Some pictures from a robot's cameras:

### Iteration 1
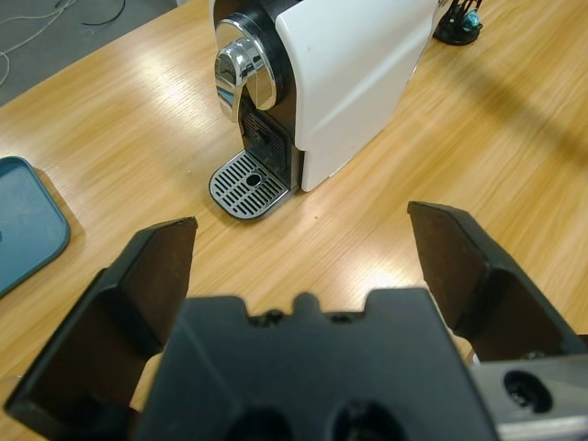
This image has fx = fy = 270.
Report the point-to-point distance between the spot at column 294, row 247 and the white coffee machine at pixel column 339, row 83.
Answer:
about 18.7 centimetres

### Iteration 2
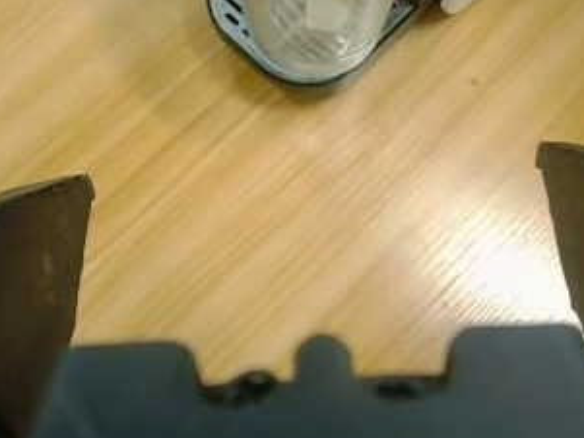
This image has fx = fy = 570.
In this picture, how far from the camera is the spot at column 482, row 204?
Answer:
about 27.8 centimetres
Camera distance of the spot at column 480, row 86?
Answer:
about 29.2 centimetres
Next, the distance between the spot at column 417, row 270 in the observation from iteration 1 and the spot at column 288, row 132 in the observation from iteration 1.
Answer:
about 22.9 centimetres

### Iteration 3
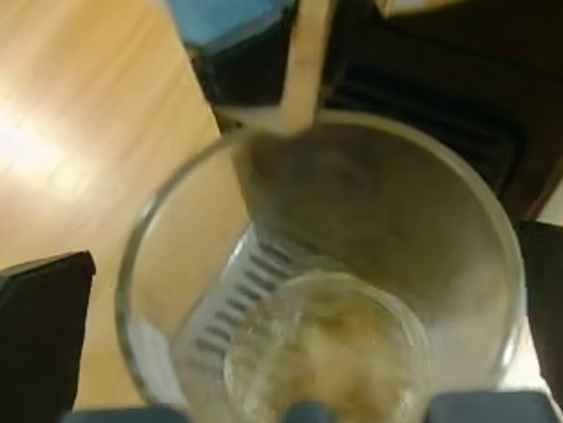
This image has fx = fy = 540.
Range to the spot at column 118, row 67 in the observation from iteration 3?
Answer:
about 28.3 centimetres
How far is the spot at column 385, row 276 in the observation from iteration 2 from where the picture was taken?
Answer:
about 26.9 centimetres
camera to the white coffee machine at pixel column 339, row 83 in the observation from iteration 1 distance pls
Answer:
about 22.2 centimetres
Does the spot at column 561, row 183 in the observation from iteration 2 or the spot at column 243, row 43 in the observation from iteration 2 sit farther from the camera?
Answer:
the spot at column 243, row 43 in the observation from iteration 2
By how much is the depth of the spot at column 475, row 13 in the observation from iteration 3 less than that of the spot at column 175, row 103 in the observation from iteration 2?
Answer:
20.2 centimetres
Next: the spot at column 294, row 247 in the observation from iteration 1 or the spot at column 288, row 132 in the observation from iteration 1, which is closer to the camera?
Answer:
the spot at column 288, row 132 in the observation from iteration 1
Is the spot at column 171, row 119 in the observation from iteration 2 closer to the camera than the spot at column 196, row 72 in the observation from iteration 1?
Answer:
yes
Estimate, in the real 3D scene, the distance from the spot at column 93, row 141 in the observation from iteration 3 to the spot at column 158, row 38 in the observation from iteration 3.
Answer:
about 6.7 centimetres
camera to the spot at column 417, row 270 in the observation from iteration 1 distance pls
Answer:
about 34.1 centimetres
